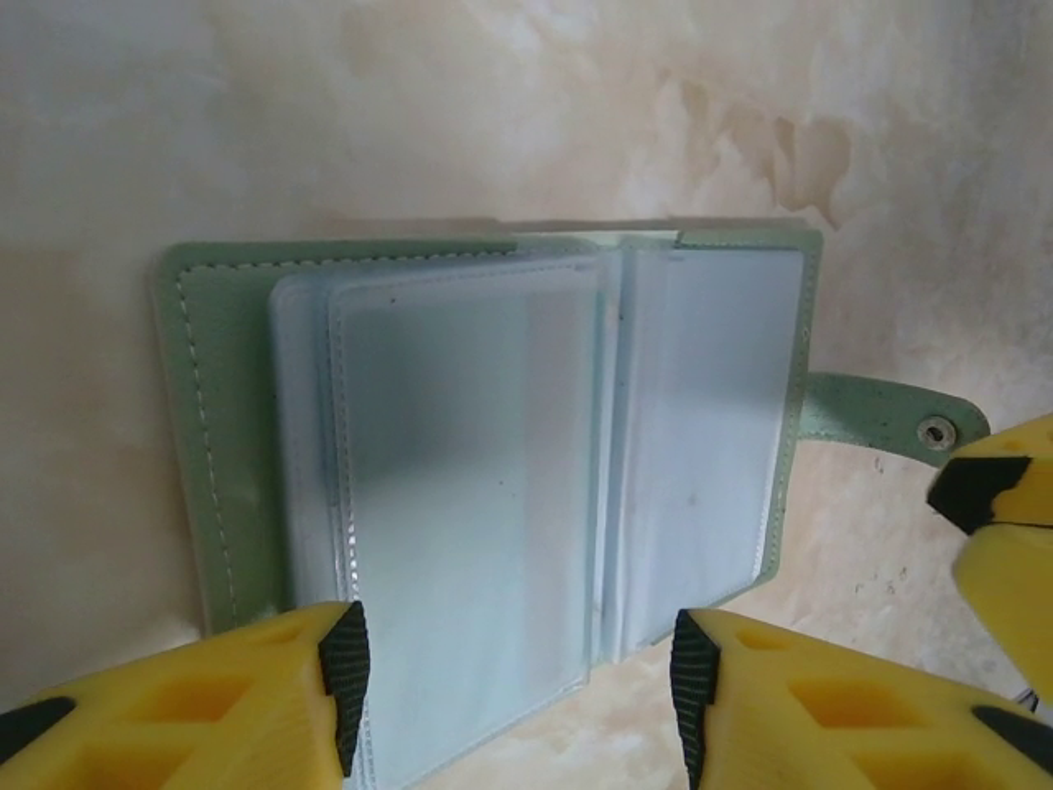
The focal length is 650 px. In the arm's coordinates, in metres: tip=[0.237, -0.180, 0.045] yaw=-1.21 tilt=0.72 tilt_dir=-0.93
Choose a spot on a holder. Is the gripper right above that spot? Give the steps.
Holder: pixel (494, 428)
Going straight down, the gripper lands at: (428, 567)
Offset right in the picture ≈ 0.015 m
Offset up in the picture ≈ 0.022 m
Picture right, in the arm's axes = (cos(yaw), sin(yaw)) = (cos(-1.21), sin(-1.21)) = (0.353, -0.936)
Picture up, in the arm's axes = (-sin(yaw), cos(yaw)) = (0.936, 0.353)
Move = offset right × picture right + offset up × picture up = 0.015 × (0.353, -0.936) + 0.022 × (0.936, 0.353) = (0.026, -0.006) m
Goal = tip + move = (0.237, -0.180) + (0.026, -0.006) = (0.263, -0.186) m
Length of the move = √(0.026² + (-0.006)²) = 0.027 m
Lined up (within 0.02 m)? 0.027 ≥ 0.02, so no
